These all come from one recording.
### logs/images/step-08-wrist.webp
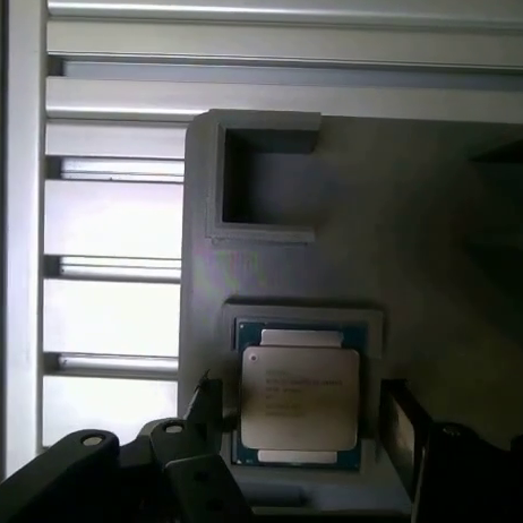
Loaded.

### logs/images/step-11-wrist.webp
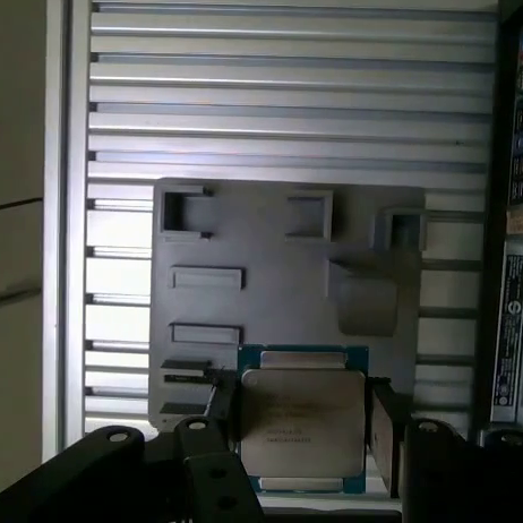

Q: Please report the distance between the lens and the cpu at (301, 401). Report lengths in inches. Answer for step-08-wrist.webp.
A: 6.2 inches
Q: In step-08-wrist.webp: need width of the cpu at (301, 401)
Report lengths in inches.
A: 1.7 inches
